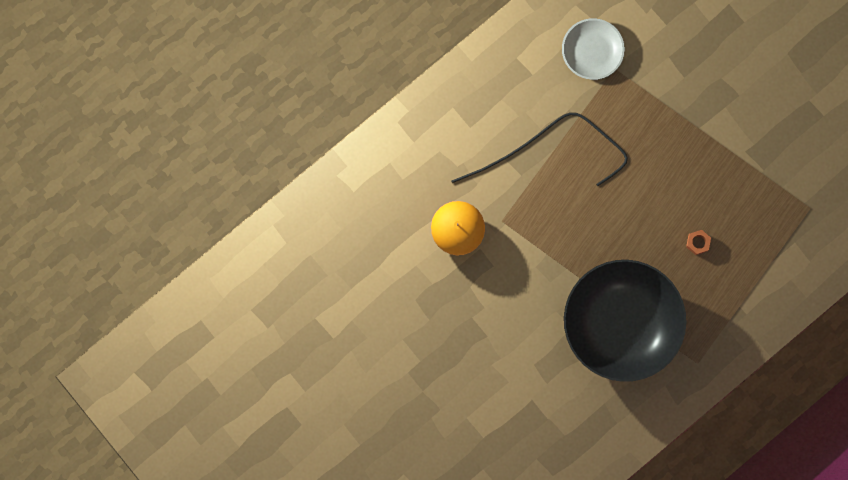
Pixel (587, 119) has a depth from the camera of 2.69 meters.
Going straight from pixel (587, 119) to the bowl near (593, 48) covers 0.11 meters.
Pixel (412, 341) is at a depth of 2.66 meters.
